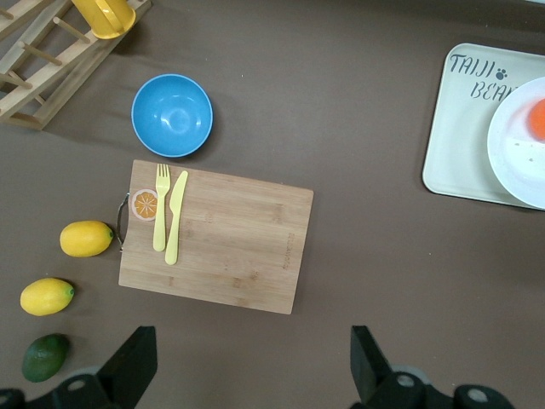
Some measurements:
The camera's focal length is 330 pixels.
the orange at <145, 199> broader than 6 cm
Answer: No
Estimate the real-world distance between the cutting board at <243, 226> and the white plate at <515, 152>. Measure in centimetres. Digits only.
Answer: 51.6
